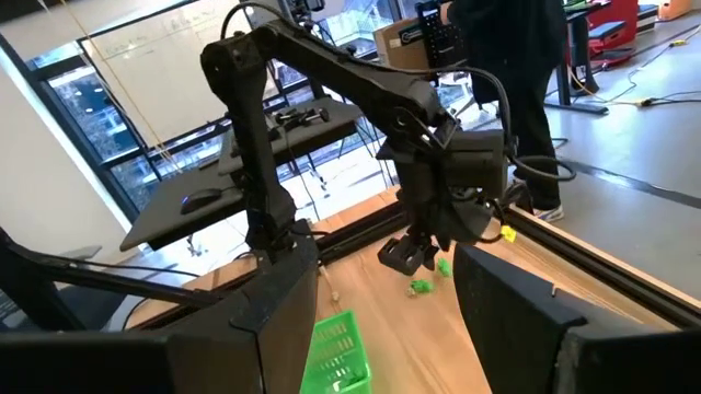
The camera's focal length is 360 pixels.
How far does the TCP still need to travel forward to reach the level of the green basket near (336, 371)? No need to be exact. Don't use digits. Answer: two hundred forty-five millimetres
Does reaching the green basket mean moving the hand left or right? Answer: left
